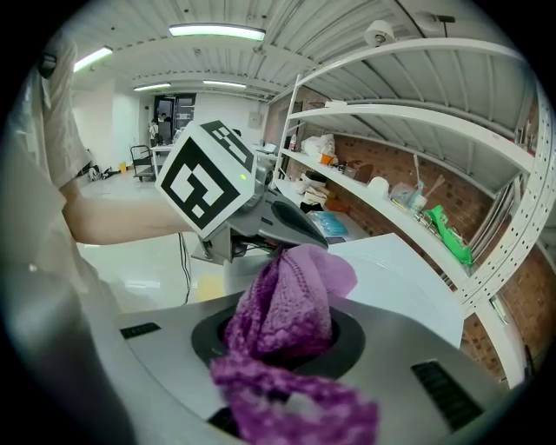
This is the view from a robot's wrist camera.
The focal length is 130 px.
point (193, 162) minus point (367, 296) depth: -77 millimetres
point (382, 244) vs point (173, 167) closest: point (173, 167)
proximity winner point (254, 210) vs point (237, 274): point (254, 210)
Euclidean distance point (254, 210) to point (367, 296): 179 millimetres
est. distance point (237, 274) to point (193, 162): 123 millimetres
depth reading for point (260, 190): 123 millimetres
